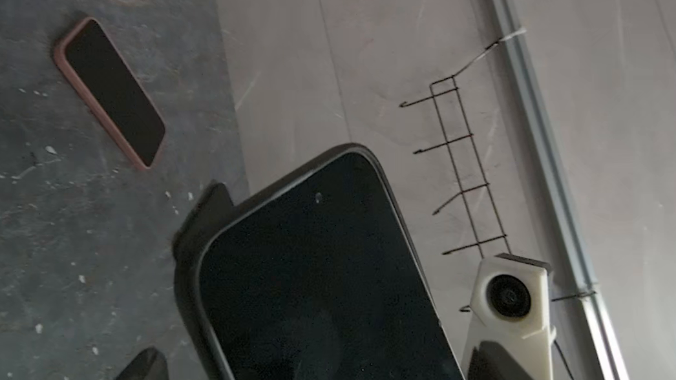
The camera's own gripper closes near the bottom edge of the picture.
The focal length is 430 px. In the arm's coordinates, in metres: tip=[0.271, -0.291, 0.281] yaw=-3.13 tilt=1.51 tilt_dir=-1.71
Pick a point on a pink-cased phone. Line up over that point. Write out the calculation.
Pink-cased phone: pixel (109, 90)
Going straight down, the gripper lands: left of the picture
Error right in the picture ~ 0.044 m
Error up in the picture ~ 0.333 m
Picture right, in the arm's axes = (cos(yaw), sin(yaw)) = (cos(-3.13), sin(-3.13)) = (-1.000, -0.012)
Picture up, in the arm's axes = (-sin(yaw), cos(yaw)) = (0.012, -1.000)
Move = error right * picture right + error up * picture up = 0.044 * (-1.000, -0.012) + 0.333 * (0.012, -1.000) = (-0.040, -0.334) m
Goal = tip + move = (0.271, -0.291) + (-0.040, -0.334) = (0.231, -0.625) m
Length of the move = sqrt((-0.040)**2 + (-0.334)**2) = 0.336 m
Lined up to begin with (within 0.02 m)? 0.336 >= 0.02, so no
